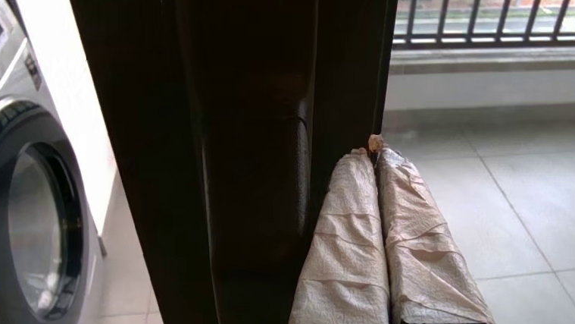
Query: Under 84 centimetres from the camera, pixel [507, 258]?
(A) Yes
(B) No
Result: (B)
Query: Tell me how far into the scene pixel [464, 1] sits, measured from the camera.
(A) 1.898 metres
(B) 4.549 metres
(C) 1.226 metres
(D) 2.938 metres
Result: (A)
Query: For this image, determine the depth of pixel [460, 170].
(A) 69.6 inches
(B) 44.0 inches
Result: (A)
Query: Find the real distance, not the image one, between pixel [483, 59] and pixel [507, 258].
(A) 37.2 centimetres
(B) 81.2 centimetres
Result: (B)
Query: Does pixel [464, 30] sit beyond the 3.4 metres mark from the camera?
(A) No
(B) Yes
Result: (A)
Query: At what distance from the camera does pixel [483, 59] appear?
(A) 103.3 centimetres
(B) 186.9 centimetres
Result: (B)
